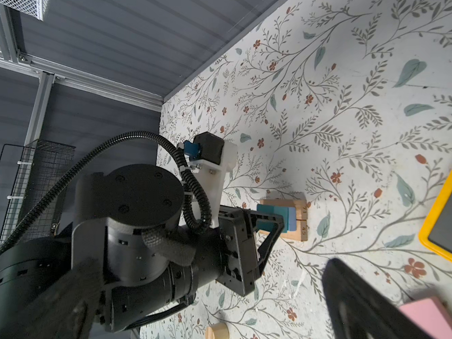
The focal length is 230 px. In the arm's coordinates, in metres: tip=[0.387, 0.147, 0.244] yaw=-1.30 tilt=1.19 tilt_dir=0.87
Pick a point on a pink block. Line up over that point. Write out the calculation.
Pink block: pixel (426, 312)
Going straight down, the gripper lands at: (408, 254)
Error right in the image ≈ 0.004 m
Error up in the image ≈ -0.041 m
Image right, in the arm's axes = (cos(yaw), sin(yaw)) = (cos(-1.30), sin(-1.30)) = (0.267, -0.964)
Image up, in the arm's axes = (-sin(yaw), cos(yaw)) = (0.964, 0.267)
Move = error right × image right + error up × image up = 0.004 × (0.267, -0.964) + (-0.041) × (0.964, 0.267) = (-0.038, -0.015) m
New position = tip + move = (0.387, 0.147) + (-0.038, -0.015) = (0.349, 0.132) m
Length of the move = √((-0.038)² + (-0.015)²) = 0.041 m
Lined up to begin with (within 0.02 m)? 0.041 ≥ 0.02, so no
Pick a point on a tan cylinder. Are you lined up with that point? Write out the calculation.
Tan cylinder: pixel (215, 330)
Going straight down, the gripper lands at: (408, 254)
Error right in the image ≈ -0.296 m
Error up in the image ≈ -0.114 m
Image right, in the arm's axes = (cos(yaw), sin(yaw)) = (cos(-1.30), sin(-1.30)) = (0.267, -0.964)
Image up, in the arm's axes = (-sin(yaw), cos(yaw)) = (0.964, 0.267)
Move = error right × image right + error up × image up = -0.296 × (0.267, -0.964) + (-0.114) × (0.964, 0.267) = (-0.189, 0.255) m
New position = tip + move = (0.387, 0.147) + (-0.189, 0.255) = (0.198, 0.402) m
Length of the move = √((-0.189)² + 0.255²) = 0.317 m
Lined up (within 0.02 m)? 0.317 ≥ 0.02, so no
